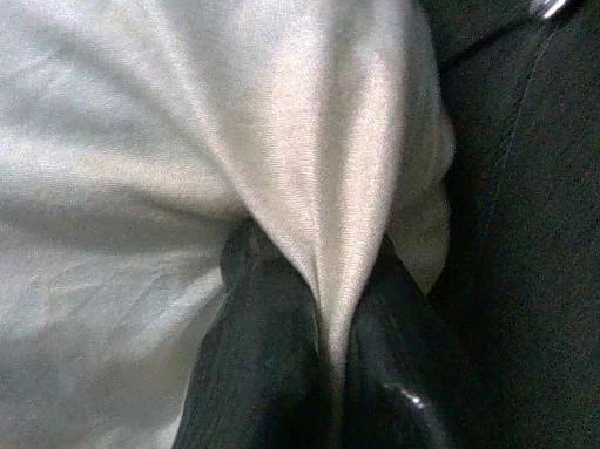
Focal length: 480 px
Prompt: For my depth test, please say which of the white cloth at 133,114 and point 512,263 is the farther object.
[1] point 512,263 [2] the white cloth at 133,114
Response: [1] point 512,263

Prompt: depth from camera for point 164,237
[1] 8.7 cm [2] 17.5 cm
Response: [1] 8.7 cm

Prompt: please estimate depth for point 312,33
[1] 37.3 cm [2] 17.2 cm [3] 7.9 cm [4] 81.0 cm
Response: [3] 7.9 cm

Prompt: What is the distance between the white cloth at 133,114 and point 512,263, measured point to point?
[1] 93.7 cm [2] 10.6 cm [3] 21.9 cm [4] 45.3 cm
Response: [2] 10.6 cm

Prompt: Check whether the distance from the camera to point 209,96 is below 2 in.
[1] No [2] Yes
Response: [1] No

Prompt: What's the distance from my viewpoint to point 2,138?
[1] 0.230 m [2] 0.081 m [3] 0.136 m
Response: [2] 0.081 m

